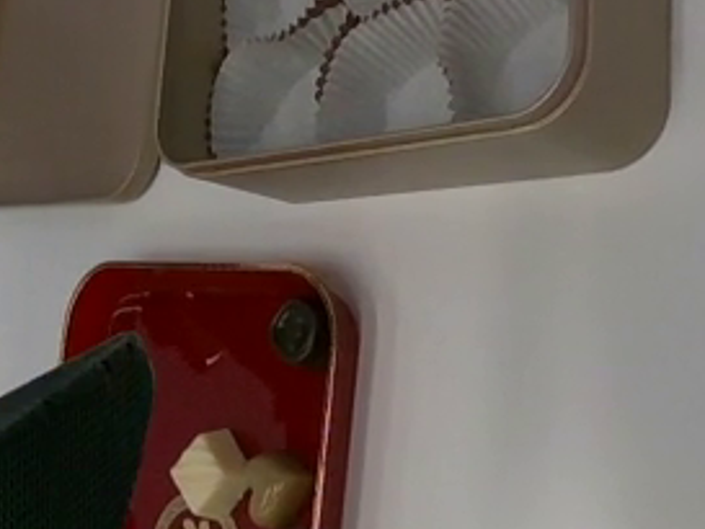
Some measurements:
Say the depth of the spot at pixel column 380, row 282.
38.2 centimetres
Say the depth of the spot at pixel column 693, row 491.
29.1 centimetres
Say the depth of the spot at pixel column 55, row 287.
52.2 centimetres
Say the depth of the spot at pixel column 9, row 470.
10.9 centimetres
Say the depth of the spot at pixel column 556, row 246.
33.3 centimetres
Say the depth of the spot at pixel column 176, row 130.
39.7 centimetres
